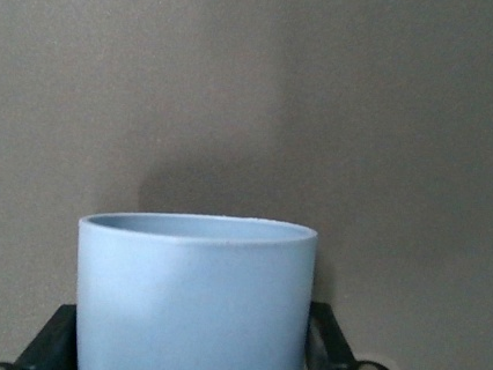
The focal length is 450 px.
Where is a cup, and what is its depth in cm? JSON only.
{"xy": [195, 300], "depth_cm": 11.8}
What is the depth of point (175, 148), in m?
0.19
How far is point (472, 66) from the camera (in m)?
0.19
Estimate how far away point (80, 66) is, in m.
0.19
